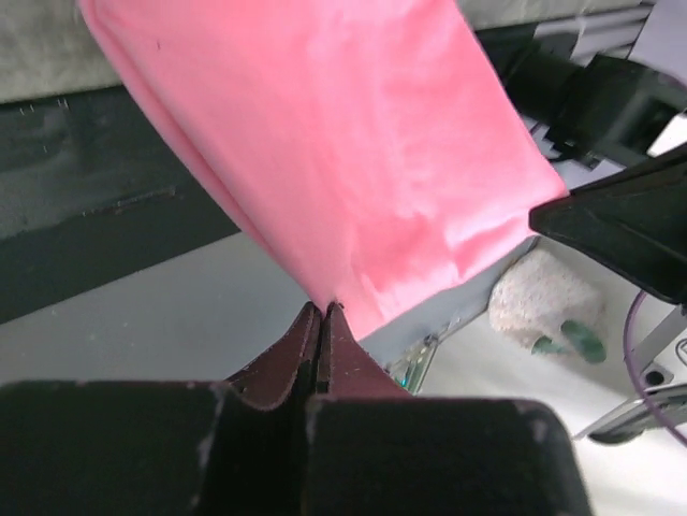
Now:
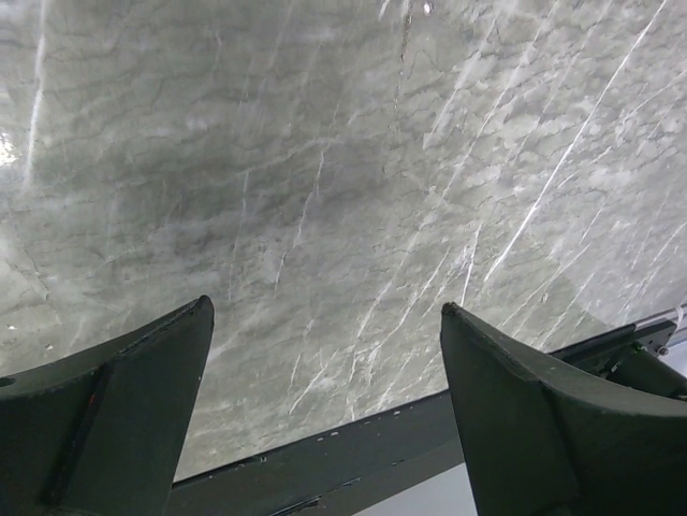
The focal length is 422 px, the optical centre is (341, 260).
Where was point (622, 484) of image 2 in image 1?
on the gripper
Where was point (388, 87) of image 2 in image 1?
out of view
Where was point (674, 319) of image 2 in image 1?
[575, 32]
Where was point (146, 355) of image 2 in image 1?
on the gripper
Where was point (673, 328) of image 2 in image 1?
[575, 41]
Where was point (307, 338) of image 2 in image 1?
out of view
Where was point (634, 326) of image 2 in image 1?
[534, 28]
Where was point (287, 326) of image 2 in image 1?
out of view
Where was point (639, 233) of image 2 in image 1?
out of view
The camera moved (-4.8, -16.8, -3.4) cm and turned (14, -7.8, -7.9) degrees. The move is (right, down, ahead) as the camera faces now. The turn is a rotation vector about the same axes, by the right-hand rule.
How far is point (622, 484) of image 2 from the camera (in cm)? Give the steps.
Match in image 1: it moves with the camera, so can't triangulate
Depth: about 5.7 cm
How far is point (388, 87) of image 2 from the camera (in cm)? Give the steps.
Match in image 1: out of view, so can't triangulate
Depth: about 18.2 cm
